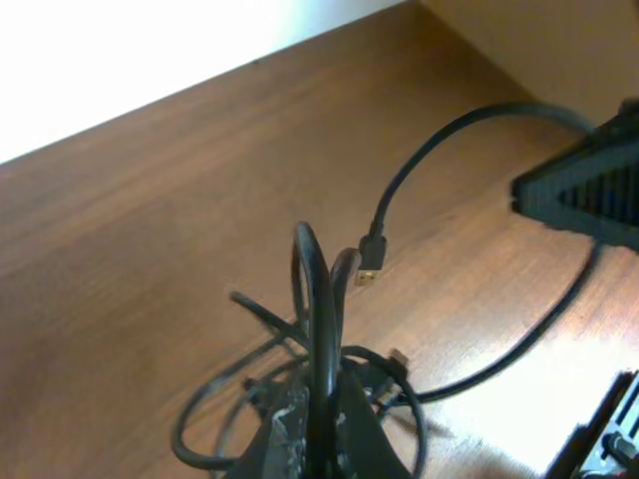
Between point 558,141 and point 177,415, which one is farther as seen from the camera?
point 558,141

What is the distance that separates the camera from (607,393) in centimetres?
56.8

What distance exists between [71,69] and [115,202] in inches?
6.60

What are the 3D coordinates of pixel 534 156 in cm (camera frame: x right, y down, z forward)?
(38.5, -14.9, 76.1)

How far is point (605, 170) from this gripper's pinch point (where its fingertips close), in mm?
141

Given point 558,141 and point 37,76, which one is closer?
point 37,76

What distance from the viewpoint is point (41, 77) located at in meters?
0.51

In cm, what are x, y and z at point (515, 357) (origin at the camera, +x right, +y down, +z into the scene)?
(26.2, 15.7, 56.7)

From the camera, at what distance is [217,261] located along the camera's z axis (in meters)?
0.55

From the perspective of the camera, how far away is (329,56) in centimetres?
78.3

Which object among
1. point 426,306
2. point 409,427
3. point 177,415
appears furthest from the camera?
point 426,306

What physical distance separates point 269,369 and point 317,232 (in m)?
0.20

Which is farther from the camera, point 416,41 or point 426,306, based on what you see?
point 416,41

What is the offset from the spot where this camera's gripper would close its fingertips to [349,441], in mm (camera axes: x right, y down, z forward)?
(3, -4, -31)

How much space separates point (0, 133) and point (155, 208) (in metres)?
0.20

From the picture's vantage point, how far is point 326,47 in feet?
2.61

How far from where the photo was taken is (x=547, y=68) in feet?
2.64

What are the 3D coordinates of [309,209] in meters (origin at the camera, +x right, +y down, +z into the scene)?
(-0.014, -0.043, 0.618)

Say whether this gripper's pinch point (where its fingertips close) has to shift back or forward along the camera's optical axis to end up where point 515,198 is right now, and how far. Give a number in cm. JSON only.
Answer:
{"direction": "forward", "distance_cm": 7.9}

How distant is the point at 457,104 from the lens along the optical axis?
0.79 meters

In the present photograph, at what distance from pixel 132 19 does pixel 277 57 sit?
0.900ft

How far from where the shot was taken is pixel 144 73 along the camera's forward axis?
60.9cm

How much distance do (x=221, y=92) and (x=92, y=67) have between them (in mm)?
195

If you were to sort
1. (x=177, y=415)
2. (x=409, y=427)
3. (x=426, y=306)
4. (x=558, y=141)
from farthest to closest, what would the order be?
(x=558, y=141)
(x=426, y=306)
(x=409, y=427)
(x=177, y=415)

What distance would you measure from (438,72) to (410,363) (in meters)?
0.57

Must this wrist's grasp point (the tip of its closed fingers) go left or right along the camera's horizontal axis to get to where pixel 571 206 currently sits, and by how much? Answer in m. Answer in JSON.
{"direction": "right", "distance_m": 0.099}

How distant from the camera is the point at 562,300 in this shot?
24.63 inches
